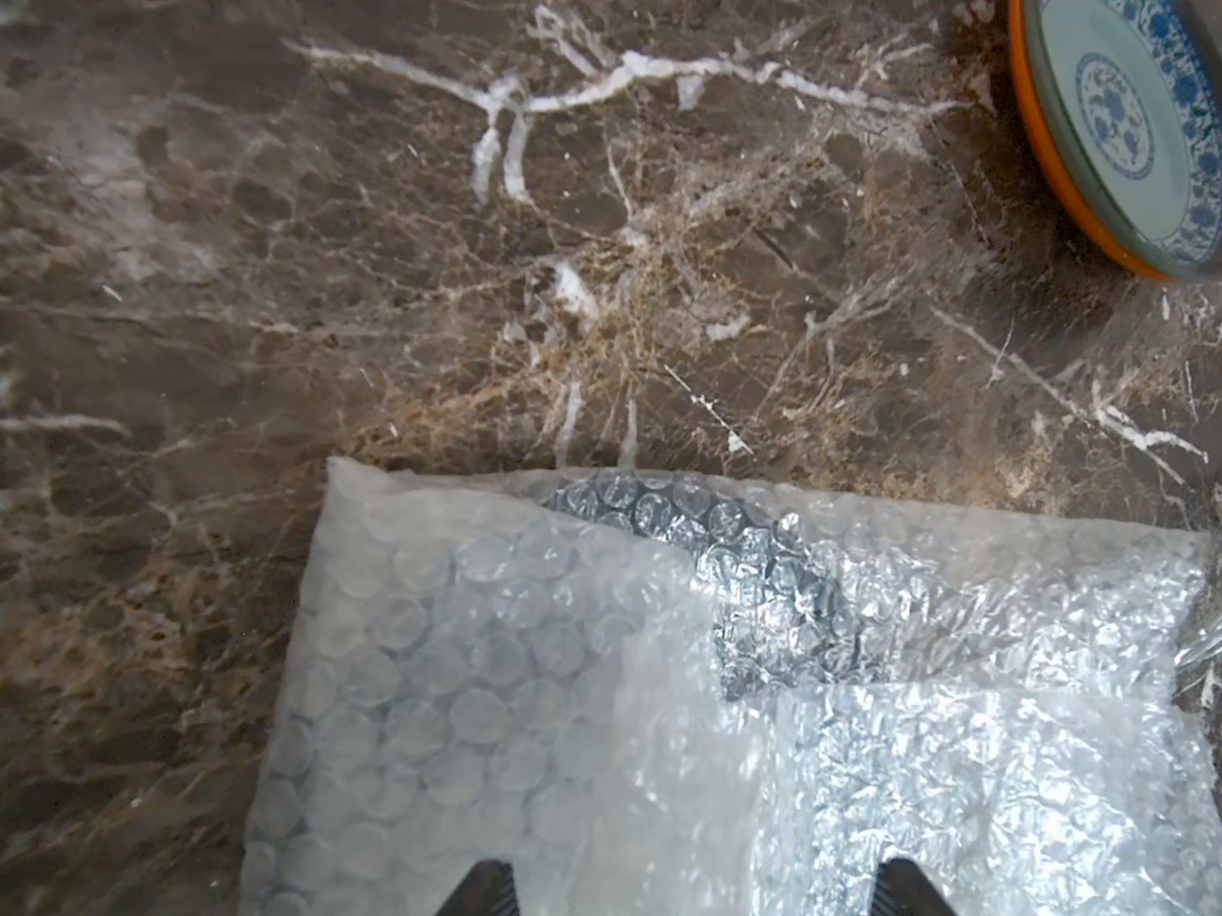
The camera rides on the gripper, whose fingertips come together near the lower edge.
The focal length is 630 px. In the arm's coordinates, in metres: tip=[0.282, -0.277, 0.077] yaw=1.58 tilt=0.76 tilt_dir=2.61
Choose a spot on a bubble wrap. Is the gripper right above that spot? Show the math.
Bubble wrap: at (689, 693)
Going straight down, the gripper lands at: (572, 802)
Error right in the image ≈ 0.012 m
Error up in the image ≈ 0.026 m
Image right, in the arm's axes = (cos(yaw), sin(yaw)) = (cos(1.58), sin(1.58)) = (-0.009, 1.000)
Image up, in the arm's axes = (-sin(yaw), cos(yaw)) = (-1.000, -0.009)
Move = error right × image right + error up × image up = 0.012 × (-0.009, 1.000) + 0.026 × (-1.000, -0.009) = (-0.026, 0.012) m
Target = tip + move = (0.282, -0.277) + (-0.026, 0.012) = (0.256, -0.265) m
Length of the move = √((-0.026)² + 0.012²) = 0.029 m
Lined up (within 0.02 m)? 0.029 ≥ 0.02, so no
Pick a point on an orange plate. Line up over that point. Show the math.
Orange plate: at (1128, 261)
Going straight down, the gripper lands at: (572, 802)
Error right in the image ≈ 0.214 m
Error up in the image ≈ 0.174 m
Image right, in the arm's axes = (cos(yaw), sin(yaw)) = (cos(1.58), sin(1.58)) = (-0.009, 1.000)
Image up, in the arm's axes = (-sin(yaw), cos(yaw)) = (-1.000, -0.009)
Move = error right × image right + error up × image up = 0.214 × (-0.009, 1.000) + 0.174 × (-1.000, -0.009) = (-0.176, 0.212) m
Target = tip + move = (0.282, -0.277) + (-0.176, 0.212) = (0.106, -0.065) m
Length of the move = √((-0.176)² + 0.212²) = 0.276 m
Already lined up (within 0.02 m)? 0.276 ≥ 0.02, so no
